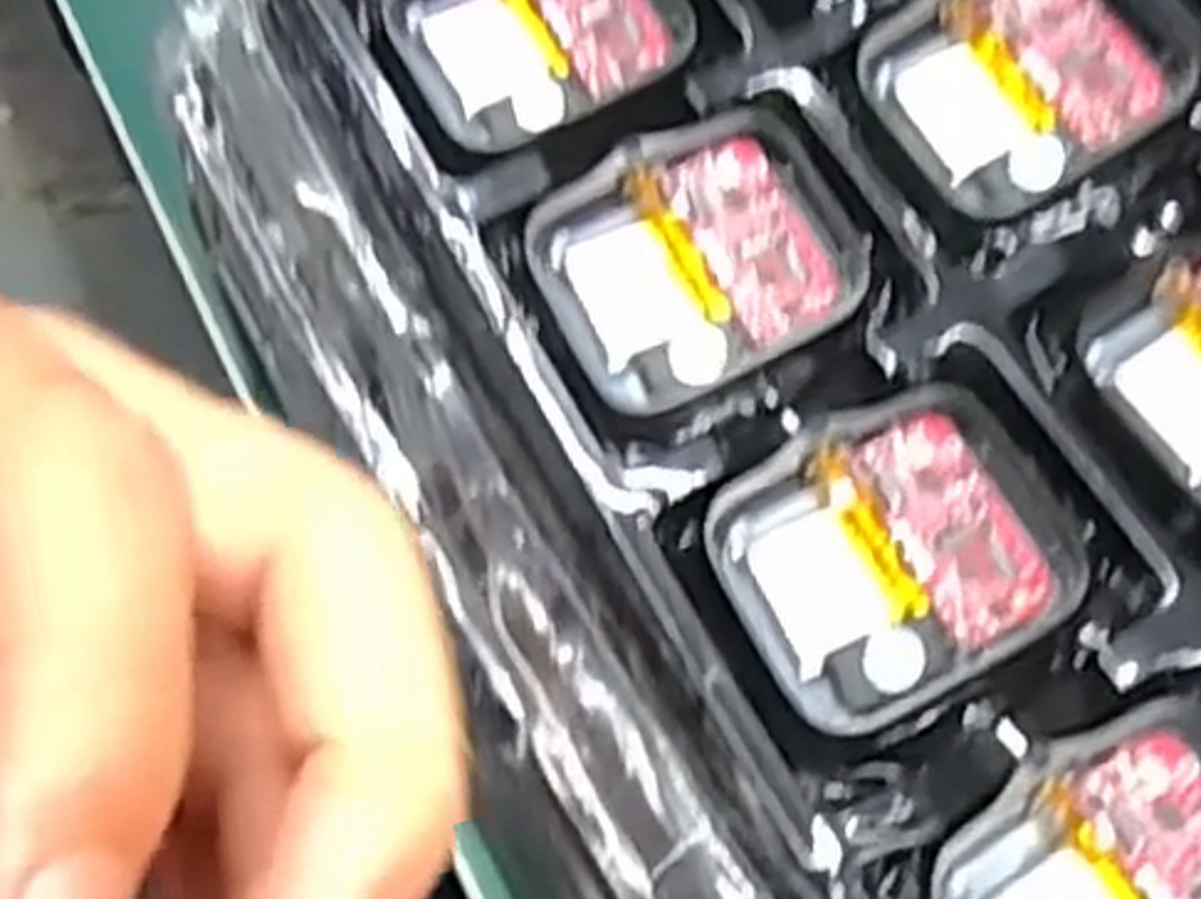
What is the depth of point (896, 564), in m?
0.200
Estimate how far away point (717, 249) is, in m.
0.217
